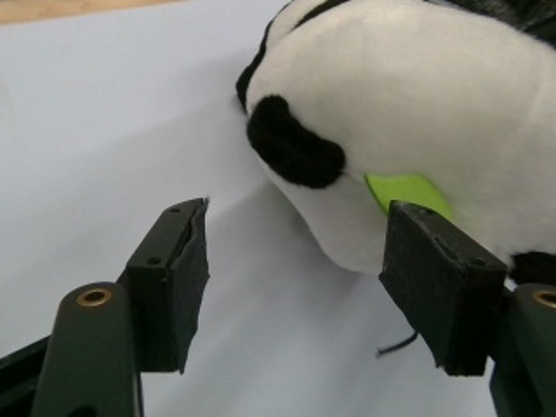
which is nearer, the point at (157, 181) or the point at (205, 360)
Answer: point at (205, 360)
which is nearer, the point at (254, 33) or the point at (56, 287)
Answer: point at (56, 287)
which is nearer, the point at (35, 155) or the point at (539, 254)
Answer: point at (539, 254)
how far the point at (35, 155) from the point at (254, 33)
Use centimetres. Number only.
Answer: 25
Please estimate how far the point at (157, 181) lies from the point at (65, 138). Use centimetres. Number only.
Answer: 6
How far back from the lens is the point at (65, 138) (centimetres)? Number only.
Answer: 21
dist the point at (539, 254) to the point at (56, 287) (centimetres)? Number only.
Answer: 21
